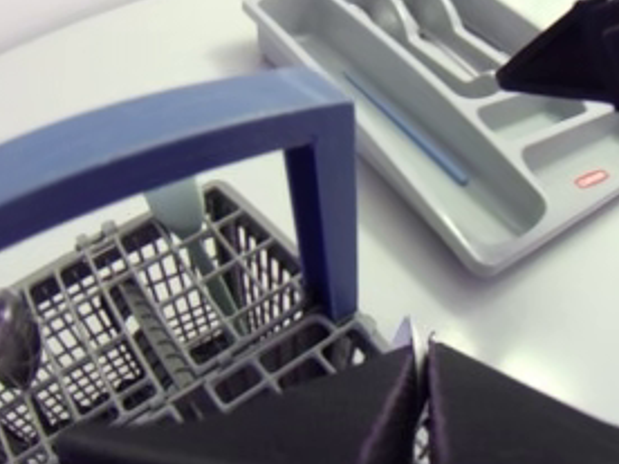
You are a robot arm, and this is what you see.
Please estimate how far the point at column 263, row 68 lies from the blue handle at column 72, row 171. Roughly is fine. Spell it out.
forty-four centimetres
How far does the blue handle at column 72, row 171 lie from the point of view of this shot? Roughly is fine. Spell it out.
seven centimetres
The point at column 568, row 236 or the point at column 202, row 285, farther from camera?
the point at column 568, row 236
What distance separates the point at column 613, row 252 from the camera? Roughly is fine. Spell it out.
thirty-four centimetres
